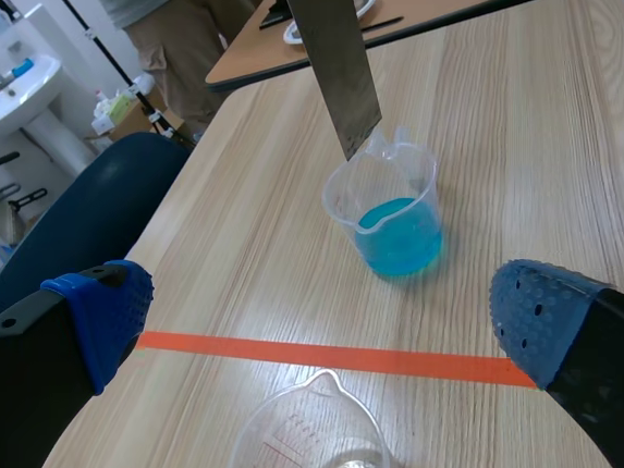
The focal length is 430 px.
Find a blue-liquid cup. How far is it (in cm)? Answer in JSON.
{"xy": [379, 195], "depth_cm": 40.5}
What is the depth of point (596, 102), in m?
0.41
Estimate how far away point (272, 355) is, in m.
0.39
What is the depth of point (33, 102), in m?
2.03
